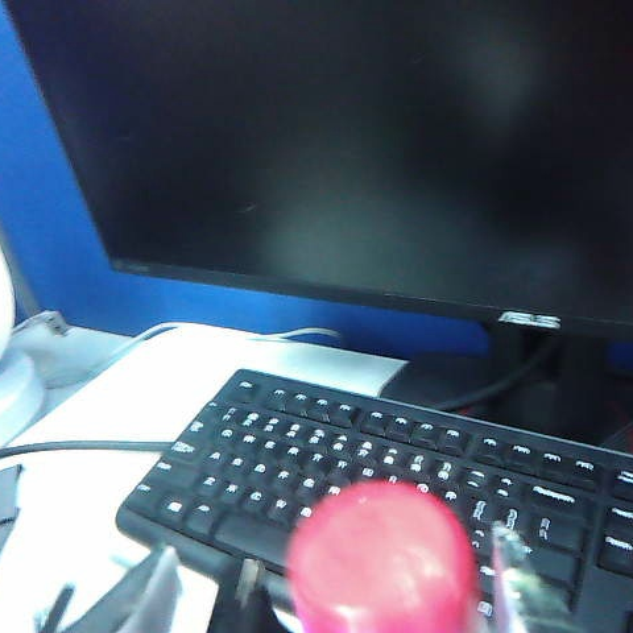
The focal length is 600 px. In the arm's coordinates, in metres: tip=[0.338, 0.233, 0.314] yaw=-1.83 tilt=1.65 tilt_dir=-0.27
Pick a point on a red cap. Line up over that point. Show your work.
Red cap: at (380, 557)
Going straight down, the gripper lands at: (336, 559)
Offset right in the image ≈ 0.007 m
Offset up in the image ≈ 0.000 m
Image right, in the arm's axes = (cos(yaw), sin(yaw)) = (cos(-1.83), sin(-1.83)) = (-0.256, -0.967)
Image up, in the arm's axes = (-sin(yaw), cos(yaw)) = (0.967, -0.256)
Move = offset right · image right + offset up · image up = 0.007 · (-0.256, -0.967) + 0.000 · (0.967, -0.256) = (-0.002, -0.007) m
Target = tip + move = (0.338, 0.233) + (-0.002, -0.007) = (0.336, 0.226) m
Distance to move = √((-0.002)² + (-0.007)²) = 0.007 m
Already lined up (within 0.02 m)? 0.007 < 0.02, so yes
